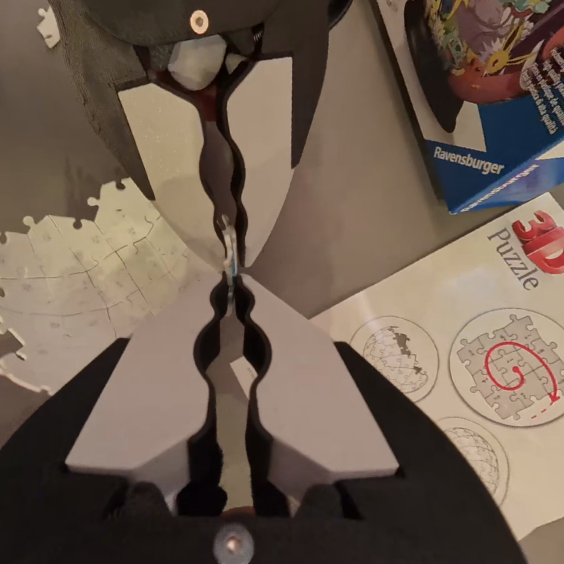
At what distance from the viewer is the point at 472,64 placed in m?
0.188

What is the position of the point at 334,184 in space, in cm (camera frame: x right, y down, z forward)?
(3.0, -6.1, 23.6)

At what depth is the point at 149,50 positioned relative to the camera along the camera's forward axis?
0.118m

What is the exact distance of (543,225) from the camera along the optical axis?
223 mm

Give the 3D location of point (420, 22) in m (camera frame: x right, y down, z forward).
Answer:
(0.072, -0.140, 0.215)

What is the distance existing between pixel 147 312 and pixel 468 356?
19.0 centimetres

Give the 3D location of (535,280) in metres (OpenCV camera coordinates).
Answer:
(0.137, 0.001, 0.216)

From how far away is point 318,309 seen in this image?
22.0 cm

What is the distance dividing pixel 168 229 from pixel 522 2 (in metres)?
0.192

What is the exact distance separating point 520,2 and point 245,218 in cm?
13.8

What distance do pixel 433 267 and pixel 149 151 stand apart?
0.171 m

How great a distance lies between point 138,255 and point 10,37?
0.801ft

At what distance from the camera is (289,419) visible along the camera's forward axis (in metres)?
0.072

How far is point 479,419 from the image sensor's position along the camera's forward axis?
0.662ft

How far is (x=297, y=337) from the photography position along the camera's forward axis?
0.097 metres

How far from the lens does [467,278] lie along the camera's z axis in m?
0.219

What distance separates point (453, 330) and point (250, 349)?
15.0cm

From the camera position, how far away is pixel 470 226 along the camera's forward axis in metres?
0.226
